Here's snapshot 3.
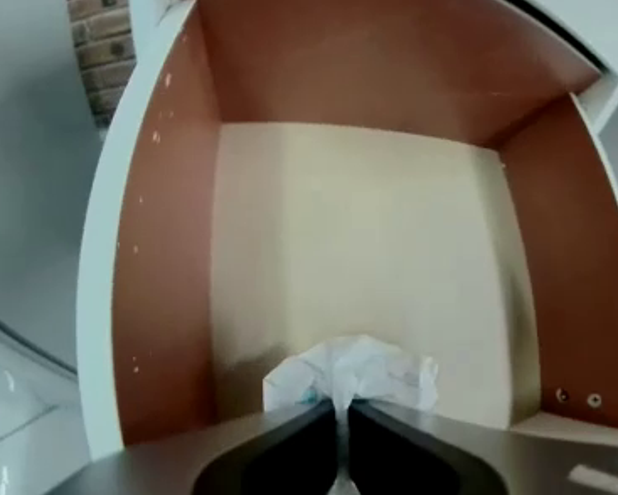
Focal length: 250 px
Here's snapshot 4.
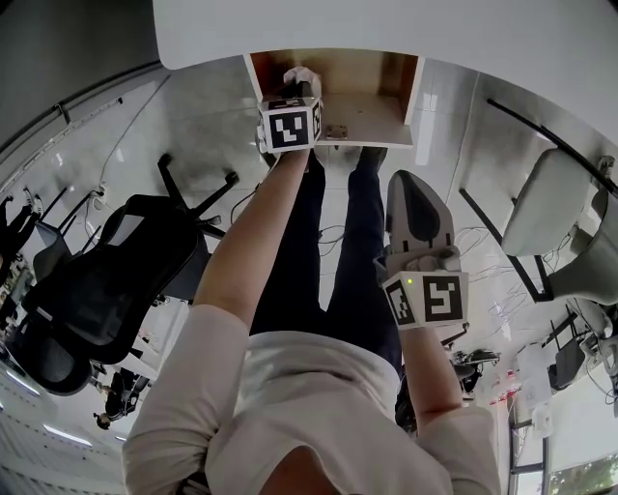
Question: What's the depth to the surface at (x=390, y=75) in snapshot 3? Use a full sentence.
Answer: Measured from the camera, the surface at (x=390, y=75) in snapshot 3 is 6.3 inches away.

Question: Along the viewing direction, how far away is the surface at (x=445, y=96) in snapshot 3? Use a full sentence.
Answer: The surface at (x=445, y=96) in snapshot 3 appears at a camera distance of 6.7 inches.

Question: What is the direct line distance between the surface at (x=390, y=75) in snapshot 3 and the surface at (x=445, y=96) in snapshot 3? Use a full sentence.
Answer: Going straight from the surface at (x=390, y=75) in snapshot 3 to the surface at (x=445, y=96) in snapshot 3 covers 2.0 inches.

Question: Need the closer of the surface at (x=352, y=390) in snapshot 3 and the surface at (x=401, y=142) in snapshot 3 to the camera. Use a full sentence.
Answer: Between the surface at (x=352, y=390) in snapshot 3 and the surface at (x=401, y=142) in snapshot 3, the lens is nearest to the surface at (x=352, y=390) in snapshot 3.

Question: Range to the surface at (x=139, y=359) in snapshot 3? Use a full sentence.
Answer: Looking through the camera, the surface at (x=139, y=359) in snapshot 3 is about 3.0 inches away.

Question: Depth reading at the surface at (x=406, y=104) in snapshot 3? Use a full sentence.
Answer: From where the picture was taken, the surface at (x=406, y=104) in snapshot 3 is about 7.3 inches away.

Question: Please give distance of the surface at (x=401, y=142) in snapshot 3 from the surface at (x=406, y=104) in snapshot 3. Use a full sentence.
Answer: The surface at (x=406, y=104) in snapshot 3 lies at a distance from the surface at (x=401, y=142) in snapshot 3 of about 1.3 inches.

